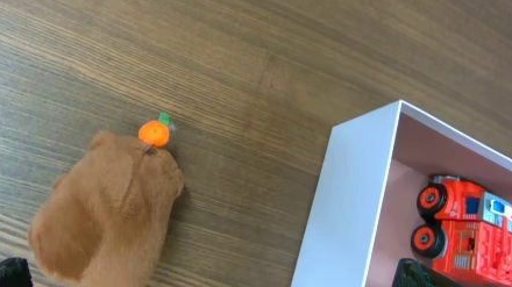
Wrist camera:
Query: Q: distance between the brown plush at 98,231 and the red toy truck at 464,237? (in centimeters) Reply in plain English.
Result: 31.9 cm
Query: How broad is the brown plush? (in centimeters) Reply in plain English.
Result: It's about 7.6 cm across.
Query: The red toy truck — depth? (in centimeters) Reply in plain English.
Result: The camera is 33.8 cm from the red toy truck.
